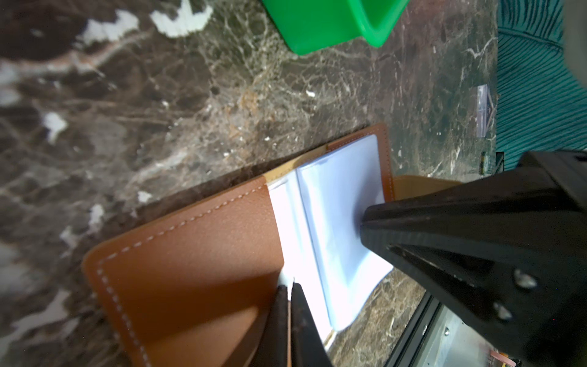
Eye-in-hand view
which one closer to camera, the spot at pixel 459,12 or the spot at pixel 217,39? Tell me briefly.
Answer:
The spot at pixel 217,39 is nearer.
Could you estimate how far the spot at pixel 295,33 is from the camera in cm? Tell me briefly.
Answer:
It's roughly 8.5 cm from the lens.
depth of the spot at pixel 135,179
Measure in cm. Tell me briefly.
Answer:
Its depth is about 6.4 cm.
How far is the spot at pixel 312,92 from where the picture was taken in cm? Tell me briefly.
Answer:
10.7 cm, roughly.
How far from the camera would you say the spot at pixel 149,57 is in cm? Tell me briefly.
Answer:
6.5 cm, roughly.
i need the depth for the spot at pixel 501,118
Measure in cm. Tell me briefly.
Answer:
It's about 45.7 cm away.
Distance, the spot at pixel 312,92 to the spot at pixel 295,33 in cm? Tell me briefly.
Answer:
Looks like 2.8 cm.
